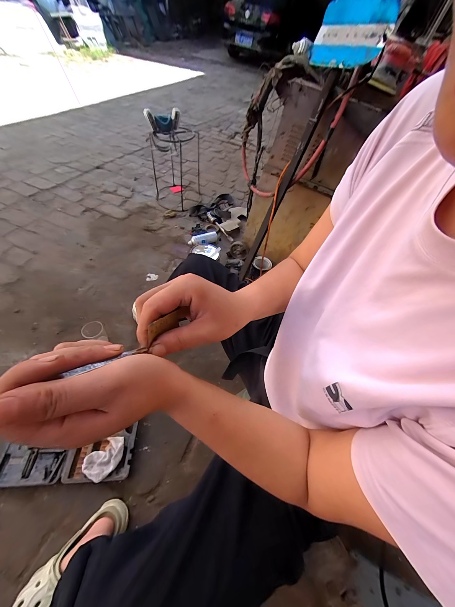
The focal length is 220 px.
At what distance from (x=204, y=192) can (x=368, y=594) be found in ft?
6.901

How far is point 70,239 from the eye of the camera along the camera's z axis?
1300 millimetres

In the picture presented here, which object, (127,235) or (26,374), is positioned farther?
(127,235)

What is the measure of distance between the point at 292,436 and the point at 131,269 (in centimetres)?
117.5

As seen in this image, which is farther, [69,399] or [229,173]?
[229,173]

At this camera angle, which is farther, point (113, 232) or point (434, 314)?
point (113, 232)

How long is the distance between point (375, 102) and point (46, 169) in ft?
6.951

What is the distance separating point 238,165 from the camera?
7.267 feet

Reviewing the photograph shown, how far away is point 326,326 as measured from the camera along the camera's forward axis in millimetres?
244

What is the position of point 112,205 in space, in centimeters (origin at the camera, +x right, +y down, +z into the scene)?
(-81.6, -69.4, 153.3)

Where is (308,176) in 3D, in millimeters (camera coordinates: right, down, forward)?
(326, -514, 870)

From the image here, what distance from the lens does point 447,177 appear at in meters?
0.151

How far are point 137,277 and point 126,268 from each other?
96mm

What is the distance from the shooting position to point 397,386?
0.473 ft

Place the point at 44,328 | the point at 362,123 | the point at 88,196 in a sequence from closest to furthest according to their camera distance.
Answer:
the point at 362,123, the point at 44,328, the point at 88,196

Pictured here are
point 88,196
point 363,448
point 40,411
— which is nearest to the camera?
point 40,411

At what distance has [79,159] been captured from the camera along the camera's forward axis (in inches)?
71.31

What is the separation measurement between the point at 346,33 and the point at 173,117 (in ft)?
3.369

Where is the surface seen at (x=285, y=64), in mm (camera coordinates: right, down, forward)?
(197, -809, 730)

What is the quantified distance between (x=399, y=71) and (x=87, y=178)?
1.912 m

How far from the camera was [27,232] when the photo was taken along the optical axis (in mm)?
1248

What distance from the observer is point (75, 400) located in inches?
5.17

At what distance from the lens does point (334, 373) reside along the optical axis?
0.201 meters
